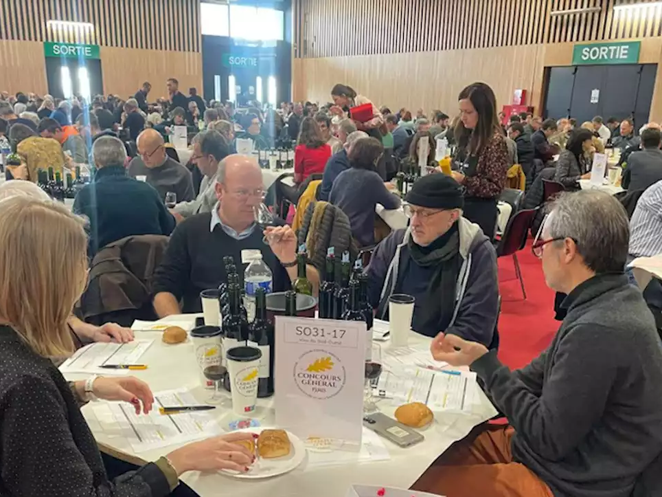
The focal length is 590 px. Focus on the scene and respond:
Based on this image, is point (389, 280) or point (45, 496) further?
point (389, 280)

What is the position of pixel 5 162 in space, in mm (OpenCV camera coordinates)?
(-3505, -923, 6391)

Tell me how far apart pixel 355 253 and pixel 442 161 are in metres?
1.65

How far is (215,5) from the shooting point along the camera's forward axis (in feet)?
61.0

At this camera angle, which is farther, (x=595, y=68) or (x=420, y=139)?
(x=595, y=68)

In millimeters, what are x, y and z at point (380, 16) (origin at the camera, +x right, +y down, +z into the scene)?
(1392, -6552, 16794)

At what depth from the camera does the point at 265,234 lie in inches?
99.1

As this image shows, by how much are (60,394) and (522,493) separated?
3.87ft

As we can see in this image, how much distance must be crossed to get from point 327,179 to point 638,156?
3.14m

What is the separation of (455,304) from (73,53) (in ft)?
55.5

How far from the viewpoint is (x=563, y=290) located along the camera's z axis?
1682 mm

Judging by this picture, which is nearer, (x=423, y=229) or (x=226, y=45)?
(x=423, y=229)

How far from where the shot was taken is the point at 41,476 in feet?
3.71

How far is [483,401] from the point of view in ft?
5.71

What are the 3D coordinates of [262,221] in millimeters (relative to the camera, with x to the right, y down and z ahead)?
(-354, -139, 3073)

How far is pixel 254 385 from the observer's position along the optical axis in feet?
5.20

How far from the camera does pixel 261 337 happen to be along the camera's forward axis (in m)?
1.60

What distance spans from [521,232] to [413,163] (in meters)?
1.83

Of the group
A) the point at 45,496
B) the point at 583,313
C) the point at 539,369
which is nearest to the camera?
the point at 45,496

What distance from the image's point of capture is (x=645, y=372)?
4.73 feet

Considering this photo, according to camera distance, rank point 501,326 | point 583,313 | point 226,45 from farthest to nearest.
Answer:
1. point 226,45
2. point 501,326
3. point 583,313

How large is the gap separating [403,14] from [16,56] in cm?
1035

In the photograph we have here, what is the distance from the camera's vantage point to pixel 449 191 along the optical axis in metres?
2.45
